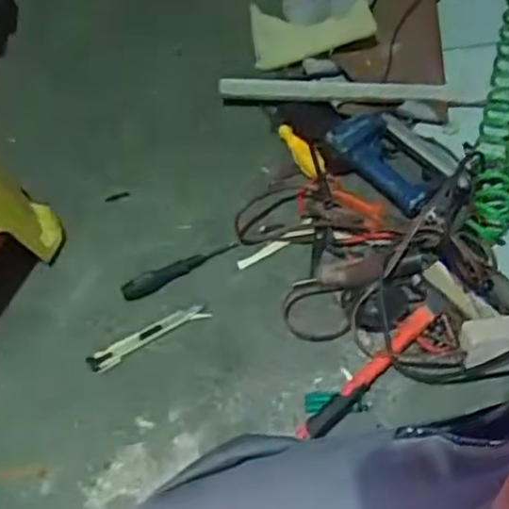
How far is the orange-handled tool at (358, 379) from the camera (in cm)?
81.3
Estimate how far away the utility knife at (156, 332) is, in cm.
85.3
